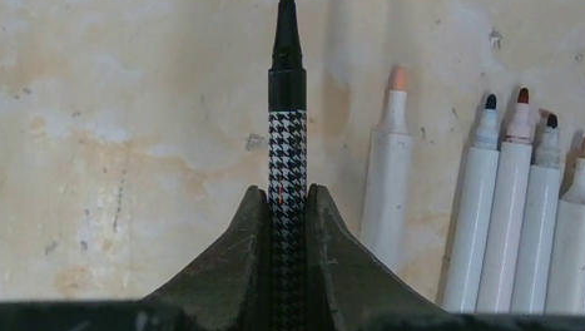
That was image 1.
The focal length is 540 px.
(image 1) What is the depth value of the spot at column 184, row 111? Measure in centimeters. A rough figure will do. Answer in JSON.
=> {"result_cm": 19}
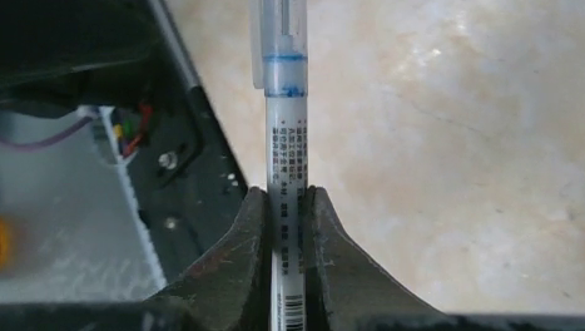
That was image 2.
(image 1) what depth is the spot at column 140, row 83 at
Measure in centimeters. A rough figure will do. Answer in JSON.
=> {"result_cm": 19}
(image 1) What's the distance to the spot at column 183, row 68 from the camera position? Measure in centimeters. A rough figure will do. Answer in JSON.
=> {"result_cm": 19}
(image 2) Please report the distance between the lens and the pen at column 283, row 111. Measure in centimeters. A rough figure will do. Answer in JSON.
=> {"result_cm": 14}
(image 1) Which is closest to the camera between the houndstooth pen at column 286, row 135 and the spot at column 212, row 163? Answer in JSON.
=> {"result": "houndstooth pen at column 286, row 135"}
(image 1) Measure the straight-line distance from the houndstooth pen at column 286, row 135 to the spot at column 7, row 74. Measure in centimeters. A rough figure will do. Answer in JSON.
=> {"result_cm": 13}
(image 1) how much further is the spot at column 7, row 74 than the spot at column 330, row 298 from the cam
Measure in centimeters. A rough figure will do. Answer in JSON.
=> {"result_cm": 12}
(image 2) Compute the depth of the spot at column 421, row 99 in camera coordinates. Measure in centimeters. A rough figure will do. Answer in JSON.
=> {"result_cm": 29}
